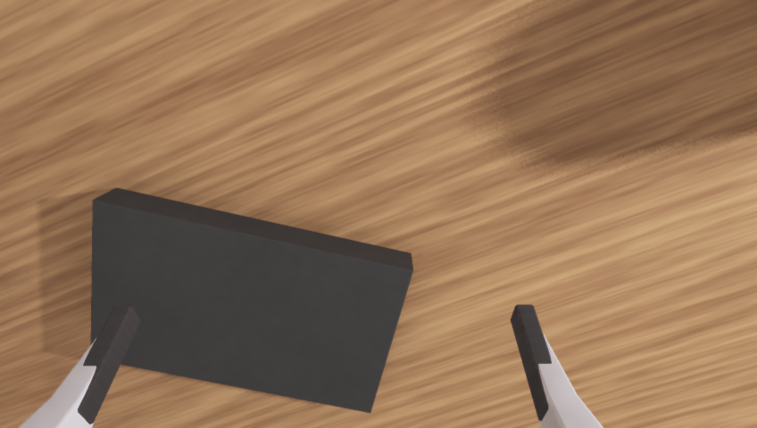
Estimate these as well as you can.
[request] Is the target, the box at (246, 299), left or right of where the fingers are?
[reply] Left
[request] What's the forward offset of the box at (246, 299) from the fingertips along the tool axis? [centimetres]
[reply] 7.3 cm
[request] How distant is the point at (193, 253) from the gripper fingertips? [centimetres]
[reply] 13.1 cm
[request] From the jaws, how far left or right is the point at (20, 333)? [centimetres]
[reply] Left 20.5 cm
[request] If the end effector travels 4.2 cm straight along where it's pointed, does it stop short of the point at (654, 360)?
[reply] Yes
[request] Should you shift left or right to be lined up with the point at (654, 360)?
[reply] Right
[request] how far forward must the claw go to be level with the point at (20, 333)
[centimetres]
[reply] 8.4 cm
